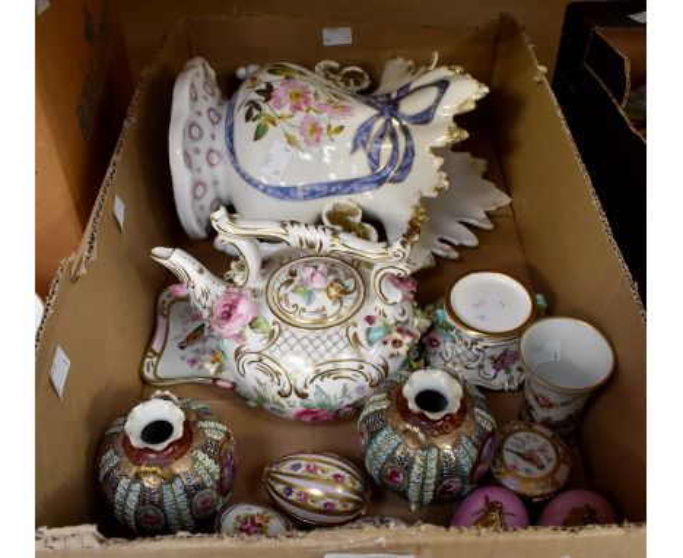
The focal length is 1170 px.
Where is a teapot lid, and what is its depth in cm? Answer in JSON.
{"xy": [315, 292], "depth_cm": 108.1}
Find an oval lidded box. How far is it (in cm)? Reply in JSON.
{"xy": [317, 488], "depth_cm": 104.5}
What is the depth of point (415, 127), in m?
1.228
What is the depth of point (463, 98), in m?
1.214
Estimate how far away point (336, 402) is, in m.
1.112
